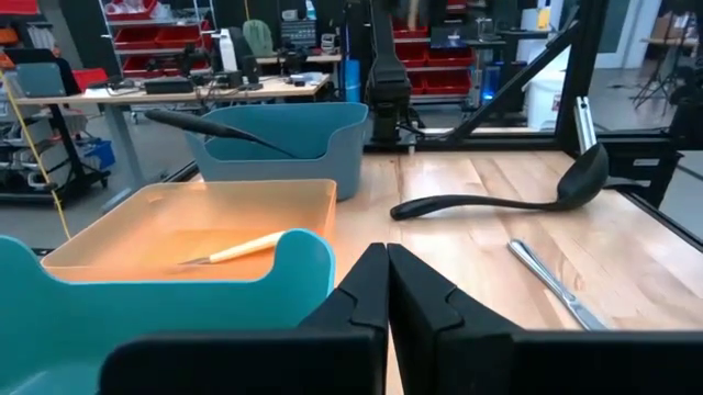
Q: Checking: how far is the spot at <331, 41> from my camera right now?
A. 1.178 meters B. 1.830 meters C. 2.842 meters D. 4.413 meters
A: D. 4.413 meters
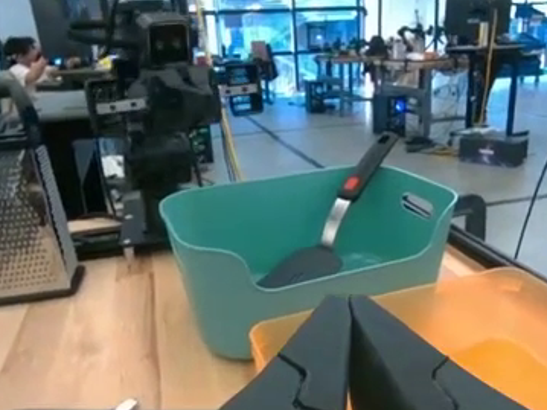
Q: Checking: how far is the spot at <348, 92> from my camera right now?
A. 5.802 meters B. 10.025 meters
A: A. 5.802 meters
